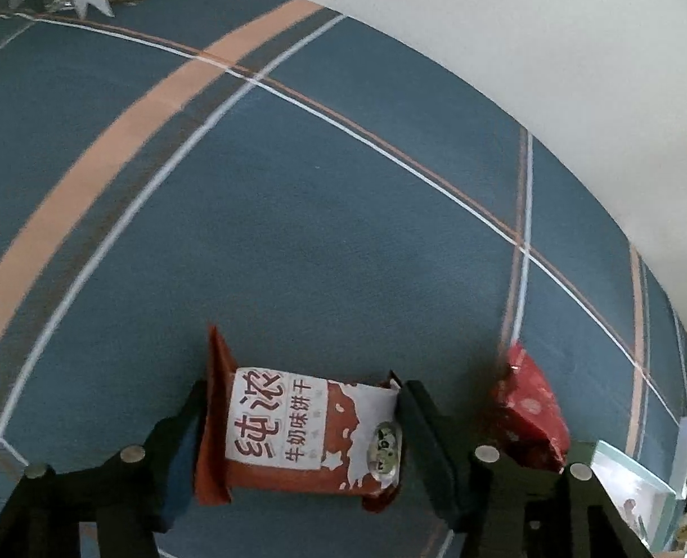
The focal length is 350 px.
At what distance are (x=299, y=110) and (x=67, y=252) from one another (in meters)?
0.139

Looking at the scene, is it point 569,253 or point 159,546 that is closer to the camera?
point 159,546

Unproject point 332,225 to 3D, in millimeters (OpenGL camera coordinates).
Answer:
(-5, 24, -156)

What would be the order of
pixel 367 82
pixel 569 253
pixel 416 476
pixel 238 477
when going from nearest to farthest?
pixel 238 477
pixel 416 476
pixel 367 82
pixel 569 253

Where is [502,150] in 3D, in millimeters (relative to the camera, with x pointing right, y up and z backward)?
(126, 101, -237)

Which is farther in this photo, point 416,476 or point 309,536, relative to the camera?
point 416,476

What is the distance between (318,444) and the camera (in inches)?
3.72

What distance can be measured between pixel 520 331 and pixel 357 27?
0.262m

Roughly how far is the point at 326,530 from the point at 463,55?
0.345 metres

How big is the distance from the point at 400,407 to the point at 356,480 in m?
0.028

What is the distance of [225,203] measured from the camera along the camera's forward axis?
14.1cm

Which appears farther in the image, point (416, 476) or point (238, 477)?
point (416, 476)

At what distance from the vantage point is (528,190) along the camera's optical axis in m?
0.231

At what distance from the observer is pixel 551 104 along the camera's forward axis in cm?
24.7

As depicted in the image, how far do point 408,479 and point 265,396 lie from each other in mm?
79

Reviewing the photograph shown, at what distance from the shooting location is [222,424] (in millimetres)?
93

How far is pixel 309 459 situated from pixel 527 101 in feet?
1.079

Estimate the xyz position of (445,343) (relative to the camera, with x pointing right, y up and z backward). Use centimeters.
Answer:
(4.9, -3.0, -15.7)

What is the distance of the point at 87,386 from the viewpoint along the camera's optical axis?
0.097 meters

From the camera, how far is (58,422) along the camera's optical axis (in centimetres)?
8.7

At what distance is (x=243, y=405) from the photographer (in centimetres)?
9.3

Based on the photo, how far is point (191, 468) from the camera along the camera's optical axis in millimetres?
76

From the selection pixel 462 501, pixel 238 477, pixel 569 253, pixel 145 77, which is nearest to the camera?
pixel 462 501
